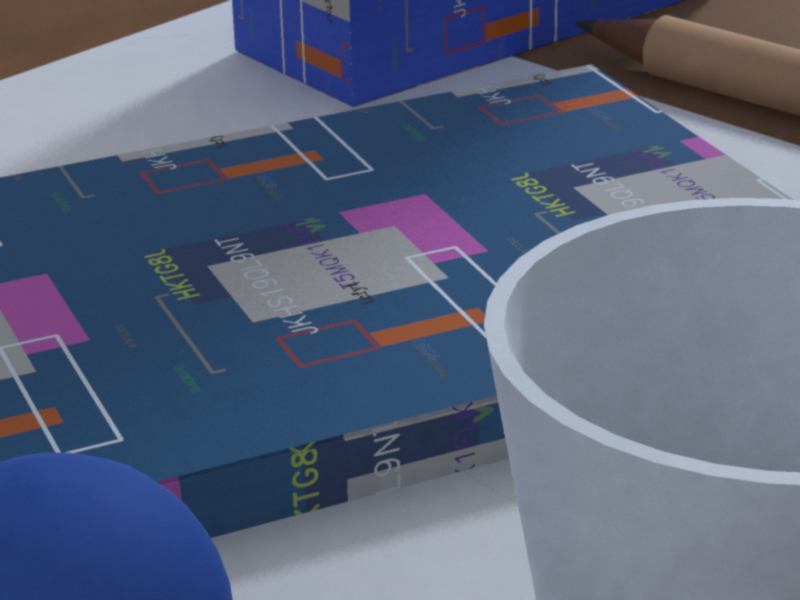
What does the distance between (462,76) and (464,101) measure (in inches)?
2.32

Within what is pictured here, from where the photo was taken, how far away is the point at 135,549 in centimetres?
29.8

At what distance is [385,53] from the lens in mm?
578

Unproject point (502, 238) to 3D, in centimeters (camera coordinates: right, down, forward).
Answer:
(2.4, -1.4, 46.7)

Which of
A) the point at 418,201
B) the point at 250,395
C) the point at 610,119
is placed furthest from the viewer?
the point at 610,119

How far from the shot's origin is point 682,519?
0.877 ft

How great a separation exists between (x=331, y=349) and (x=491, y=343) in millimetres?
132

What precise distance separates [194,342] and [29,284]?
49 mm

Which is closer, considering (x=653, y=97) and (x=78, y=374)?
(x=78, y=374)

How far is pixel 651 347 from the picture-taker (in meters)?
0.34

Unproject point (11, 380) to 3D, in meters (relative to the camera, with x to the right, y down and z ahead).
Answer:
(-0.081, 0.017, 0.412)

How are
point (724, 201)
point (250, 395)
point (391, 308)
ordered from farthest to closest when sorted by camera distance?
point (391, 308)
point (250, 395)
point (724, 201)

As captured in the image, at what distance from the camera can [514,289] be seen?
1.011 ft

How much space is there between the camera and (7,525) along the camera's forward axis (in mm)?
296

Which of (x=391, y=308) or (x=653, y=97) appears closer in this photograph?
(x=391, y=308)

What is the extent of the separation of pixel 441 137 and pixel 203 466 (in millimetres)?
164

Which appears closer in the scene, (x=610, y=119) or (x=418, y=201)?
(x=418, y=201)

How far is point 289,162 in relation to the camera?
507 mm

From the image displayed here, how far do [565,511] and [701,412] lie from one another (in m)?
0.07

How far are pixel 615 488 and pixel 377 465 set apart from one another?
131 millimetres

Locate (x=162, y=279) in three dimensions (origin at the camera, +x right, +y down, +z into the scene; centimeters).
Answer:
(-5.4, -0.5, 45.1)

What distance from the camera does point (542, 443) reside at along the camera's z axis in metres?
0.28

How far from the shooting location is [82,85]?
0.60m
